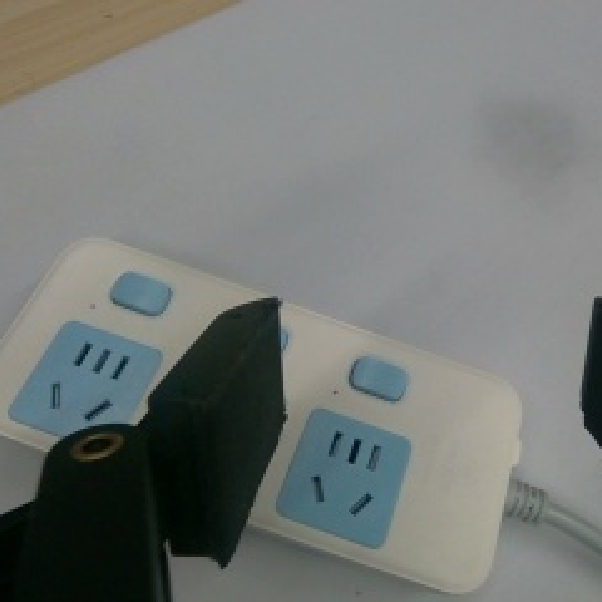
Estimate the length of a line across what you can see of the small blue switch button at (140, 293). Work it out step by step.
True span ≈ 2.0 cm
Endpoints: (113, 284), (170, 303)
Span in pixels = √((170 − 113)² + (303 − 284)²) = 60 px
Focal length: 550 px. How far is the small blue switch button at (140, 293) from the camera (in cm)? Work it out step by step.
Depth = focal length × true span / span in pixels = 550 × 2.0 / 60 = 18.3 cm
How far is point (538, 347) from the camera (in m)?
0.23
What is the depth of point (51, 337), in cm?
17.0
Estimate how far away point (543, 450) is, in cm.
20.8
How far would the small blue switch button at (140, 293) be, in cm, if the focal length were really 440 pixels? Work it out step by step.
Depth = focal length × true span / span in pixels = 440 × 2.0 / 60 = 14.7 cm
